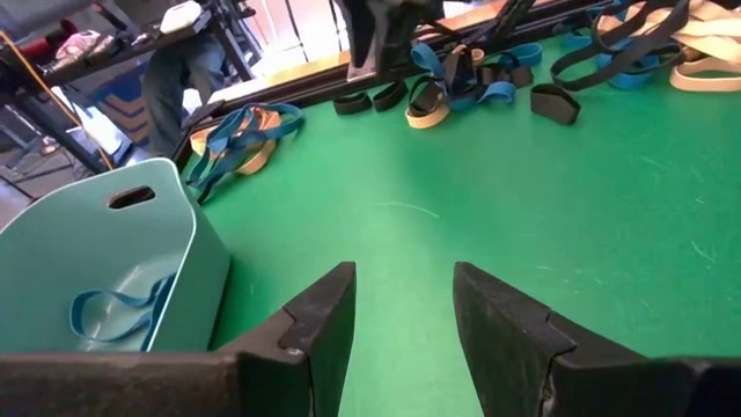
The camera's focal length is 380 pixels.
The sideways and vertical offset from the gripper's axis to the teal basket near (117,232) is 28.5 centimeters left and 10.0 centimeters down.
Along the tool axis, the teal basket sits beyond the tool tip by 26.9 centimeters.
